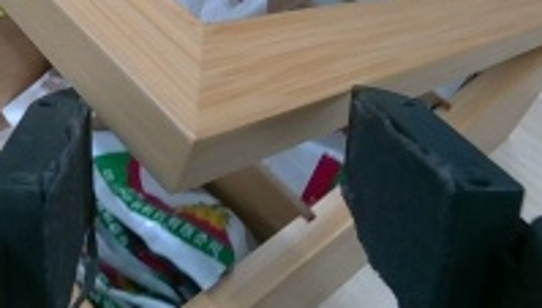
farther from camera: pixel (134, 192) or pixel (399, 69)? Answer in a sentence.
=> Ranking pixel (134, 192) and pixel (399, 69) by depth, the farther comes out as pixel (134, 192).
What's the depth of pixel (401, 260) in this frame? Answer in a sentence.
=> As far as I can tell, pixel (401, 260) is 0.083 meters from the camera.
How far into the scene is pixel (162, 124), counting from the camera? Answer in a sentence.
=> The distance between the lens and pixel (162, 124) is 0.087 meters.
